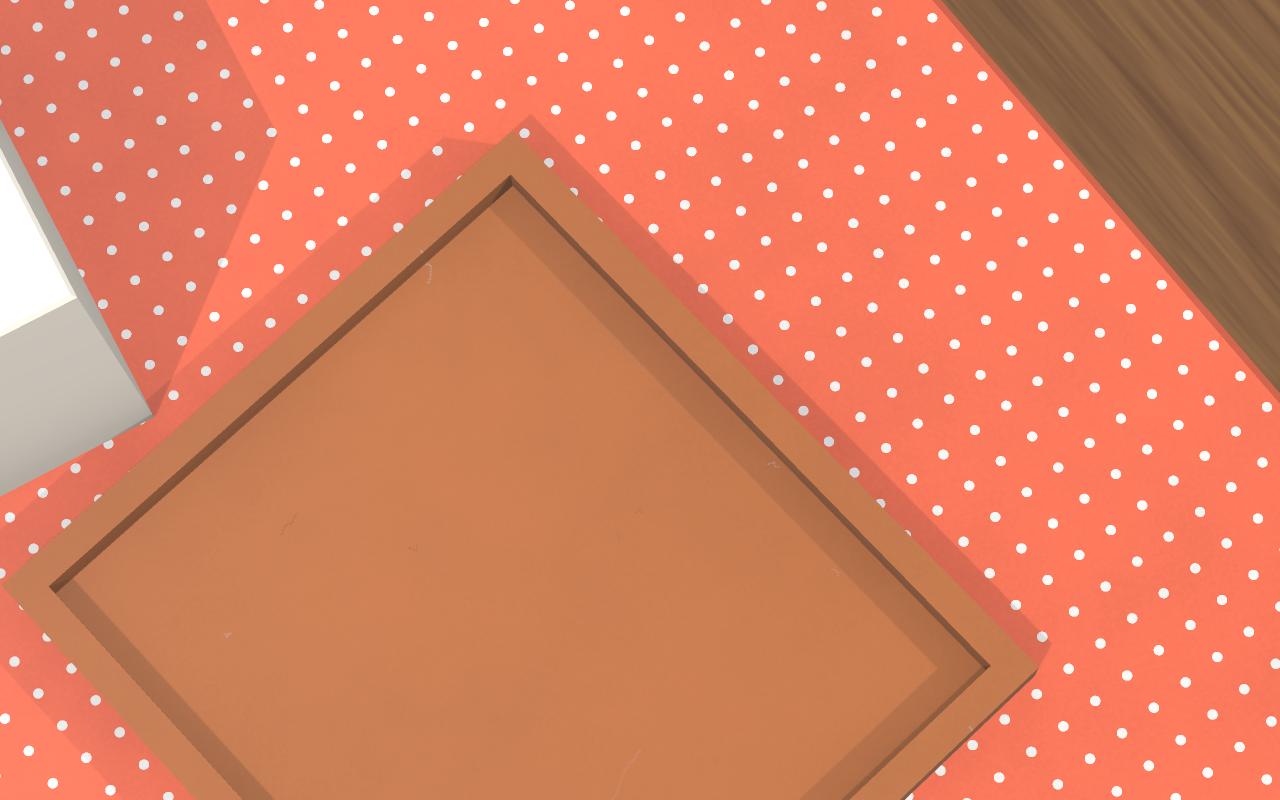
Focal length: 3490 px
From where the picture was taken, the spot at x=848, y=353 is about 70 cm away.
Along the camera's viewing axis, the tray seen at x=513, y=551 is 68 cm out.
The straight-line distance between the tray seen at x=513, y=551 and the spot at x=430, y=758 is 4 cm.
Measured in 3D, the distance from the spot at x=380, y=541 to the spot at x=848, y=353 is 10 cm.
